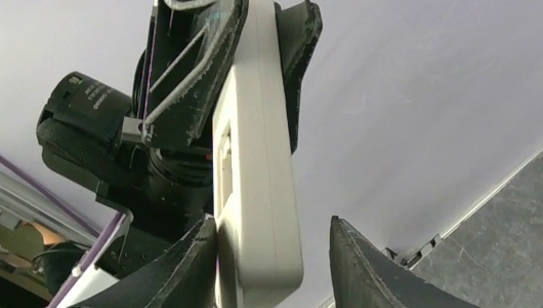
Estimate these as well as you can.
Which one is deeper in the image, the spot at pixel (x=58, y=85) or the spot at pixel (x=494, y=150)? spot at pixel (x=494, y=150)
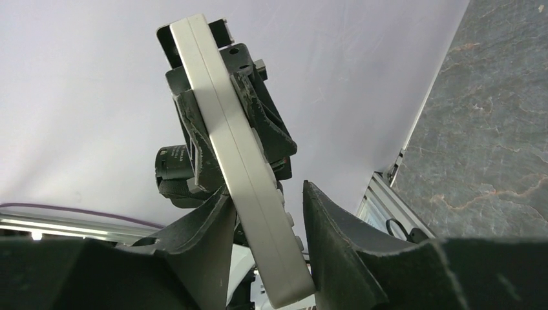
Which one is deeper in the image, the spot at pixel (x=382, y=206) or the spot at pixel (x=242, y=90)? spot at pixel (x=382, y=206)
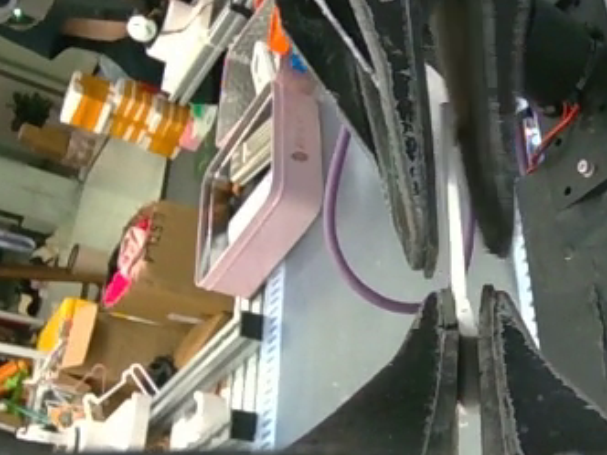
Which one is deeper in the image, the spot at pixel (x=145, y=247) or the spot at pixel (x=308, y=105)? spot at pixel (x=145, y=247)
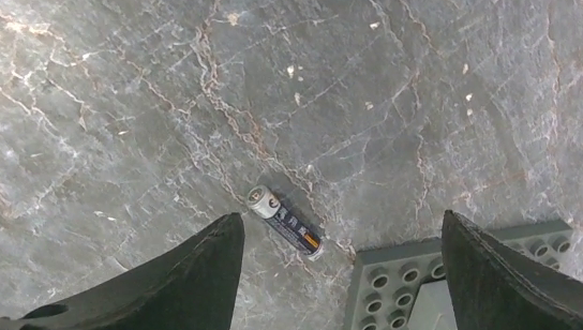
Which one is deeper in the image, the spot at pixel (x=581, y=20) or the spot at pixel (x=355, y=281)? spot at pixel (x=355, y=281)
